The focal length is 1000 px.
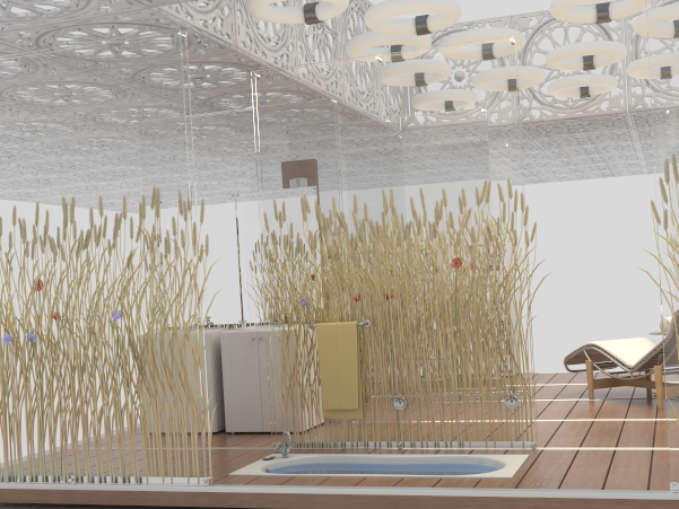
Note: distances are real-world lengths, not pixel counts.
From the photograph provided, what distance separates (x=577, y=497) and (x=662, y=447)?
54.1 inches

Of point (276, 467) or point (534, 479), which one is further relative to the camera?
point (276, 467)

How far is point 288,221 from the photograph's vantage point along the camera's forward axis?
6840mm

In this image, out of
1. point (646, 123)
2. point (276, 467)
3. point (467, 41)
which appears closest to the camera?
point (276, 467)

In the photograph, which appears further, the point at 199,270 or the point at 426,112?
the point at 426,112

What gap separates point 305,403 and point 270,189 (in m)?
1.49

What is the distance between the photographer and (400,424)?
6.57m

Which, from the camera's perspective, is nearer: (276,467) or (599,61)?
(276,467)

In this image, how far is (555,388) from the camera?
31.6 feet

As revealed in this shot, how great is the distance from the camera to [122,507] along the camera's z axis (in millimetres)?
5988

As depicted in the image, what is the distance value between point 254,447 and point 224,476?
1.06 meters

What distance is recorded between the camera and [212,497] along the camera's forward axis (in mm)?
5643

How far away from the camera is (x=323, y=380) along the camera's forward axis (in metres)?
6.66

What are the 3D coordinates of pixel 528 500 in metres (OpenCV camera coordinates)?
(0.96, 1.26, 5.09)

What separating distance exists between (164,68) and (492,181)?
84.9 inches

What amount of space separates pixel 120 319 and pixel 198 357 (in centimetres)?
54

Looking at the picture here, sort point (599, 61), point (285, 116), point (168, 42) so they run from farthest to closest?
point (599, 61), point (285, 116), point (168, 42)

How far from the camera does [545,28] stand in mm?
11338

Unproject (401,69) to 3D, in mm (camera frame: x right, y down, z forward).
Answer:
(404, -1205, 6606)

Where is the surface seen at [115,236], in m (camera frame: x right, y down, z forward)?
(-1.31, -0.10, 5.84)

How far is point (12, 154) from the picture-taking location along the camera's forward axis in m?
6.07

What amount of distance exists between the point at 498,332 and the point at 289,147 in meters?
1.88

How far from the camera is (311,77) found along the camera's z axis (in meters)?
6.80
